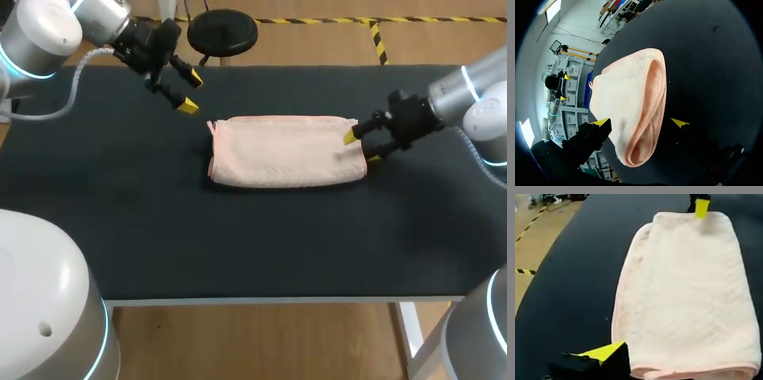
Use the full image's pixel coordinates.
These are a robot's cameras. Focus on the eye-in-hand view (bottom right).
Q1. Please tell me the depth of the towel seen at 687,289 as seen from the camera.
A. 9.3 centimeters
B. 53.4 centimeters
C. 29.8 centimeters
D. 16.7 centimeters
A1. C

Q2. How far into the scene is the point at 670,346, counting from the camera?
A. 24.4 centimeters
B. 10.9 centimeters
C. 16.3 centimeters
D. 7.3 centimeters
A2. A

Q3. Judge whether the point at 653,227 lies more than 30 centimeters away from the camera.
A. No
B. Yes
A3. B

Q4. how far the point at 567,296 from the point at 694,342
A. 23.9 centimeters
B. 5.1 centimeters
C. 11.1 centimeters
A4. A

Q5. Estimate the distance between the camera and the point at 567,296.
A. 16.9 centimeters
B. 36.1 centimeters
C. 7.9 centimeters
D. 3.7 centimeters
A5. B

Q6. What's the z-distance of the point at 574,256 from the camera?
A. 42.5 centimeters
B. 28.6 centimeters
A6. A

